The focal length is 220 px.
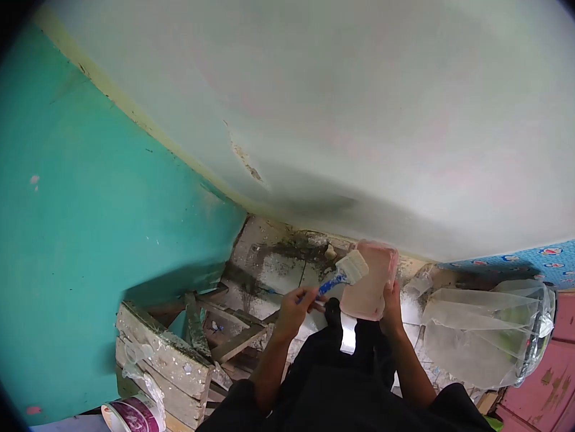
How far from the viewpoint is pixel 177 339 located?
565mm

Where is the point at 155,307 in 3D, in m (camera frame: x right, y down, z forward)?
(-0.626, 0.415, 0.838)

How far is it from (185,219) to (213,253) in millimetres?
346

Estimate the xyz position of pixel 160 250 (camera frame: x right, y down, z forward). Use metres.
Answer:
(-0.566, 0.145, 0.854)

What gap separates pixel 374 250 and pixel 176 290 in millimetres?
996

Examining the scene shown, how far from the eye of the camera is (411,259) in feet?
4.259

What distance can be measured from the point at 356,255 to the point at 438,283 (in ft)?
3.953

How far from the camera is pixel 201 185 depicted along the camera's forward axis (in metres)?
0.985

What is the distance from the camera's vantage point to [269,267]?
1468 mm

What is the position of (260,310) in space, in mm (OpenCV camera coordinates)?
(-196, 656, 1434)

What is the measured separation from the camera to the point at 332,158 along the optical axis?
1.441ft

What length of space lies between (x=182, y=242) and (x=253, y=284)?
67.3 centimetres

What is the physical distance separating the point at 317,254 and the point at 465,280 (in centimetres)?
105.2

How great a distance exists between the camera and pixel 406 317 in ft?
3.965

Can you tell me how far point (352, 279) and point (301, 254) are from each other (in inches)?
39.24

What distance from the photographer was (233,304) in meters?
1.462

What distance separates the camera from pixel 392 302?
0.434 metres

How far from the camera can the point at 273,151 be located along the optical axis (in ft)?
1.683
